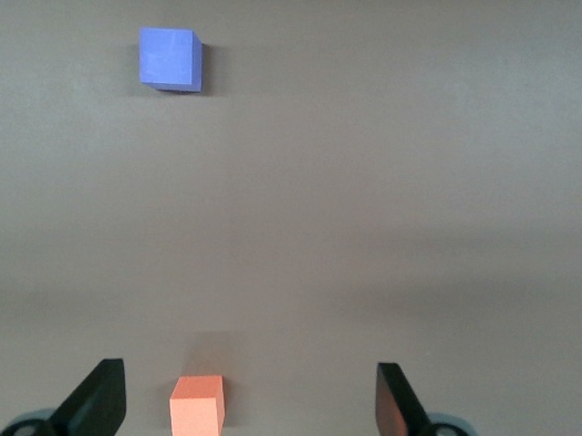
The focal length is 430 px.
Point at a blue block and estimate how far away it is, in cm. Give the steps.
Position in the image: (170, 51)
Opposite edges: (139, 59), (200, 59)
Span in the image = 200 - 139 = 61 px
Actual span ≈ 6.8 cm
Distance from the camera = focal length × actual span / span in the image = 430 × 6.8 / 61 = 47.9 cm
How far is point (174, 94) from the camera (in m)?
0.54
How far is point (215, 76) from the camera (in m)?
0.54
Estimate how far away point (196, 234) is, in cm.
57.2
